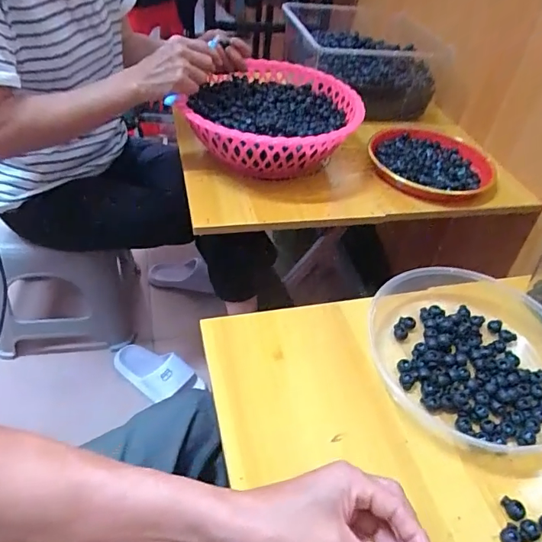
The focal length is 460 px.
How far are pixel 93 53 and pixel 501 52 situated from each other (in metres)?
0.759

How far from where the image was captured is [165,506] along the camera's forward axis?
0.318 meters

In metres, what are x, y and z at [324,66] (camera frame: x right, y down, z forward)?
(0.102, -0.389, 0.871)

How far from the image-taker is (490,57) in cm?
91.8

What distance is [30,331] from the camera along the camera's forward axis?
1.010 metres

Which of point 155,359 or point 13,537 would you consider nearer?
point 13,537

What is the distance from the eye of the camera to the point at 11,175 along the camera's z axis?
0.762 meters

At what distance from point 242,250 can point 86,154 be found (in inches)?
13.93

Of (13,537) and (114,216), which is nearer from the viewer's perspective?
(13,537)

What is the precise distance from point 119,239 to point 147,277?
0.409m

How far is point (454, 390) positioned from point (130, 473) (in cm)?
32.1

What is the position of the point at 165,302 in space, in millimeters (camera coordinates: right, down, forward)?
(-270, 81, 1171)

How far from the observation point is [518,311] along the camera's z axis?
0.561 meters

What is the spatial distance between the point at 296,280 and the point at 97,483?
741 millimetres

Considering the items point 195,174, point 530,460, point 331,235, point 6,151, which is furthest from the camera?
point 331,235

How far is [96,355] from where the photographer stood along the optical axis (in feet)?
3.532

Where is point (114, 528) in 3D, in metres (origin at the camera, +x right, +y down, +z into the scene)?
(-0.109, 0.179, 0.319)

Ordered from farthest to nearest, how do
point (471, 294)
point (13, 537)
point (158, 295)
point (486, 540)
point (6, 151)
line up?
point (158, 295) > point (6, 151) > point (471, 294) > point (486, 540) > point (13, 537)

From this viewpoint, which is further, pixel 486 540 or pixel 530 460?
pixel 530 460

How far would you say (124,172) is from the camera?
33.29 inches

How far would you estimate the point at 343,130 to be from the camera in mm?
693

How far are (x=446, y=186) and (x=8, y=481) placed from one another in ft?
2.367

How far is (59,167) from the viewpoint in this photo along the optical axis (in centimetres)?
78.2
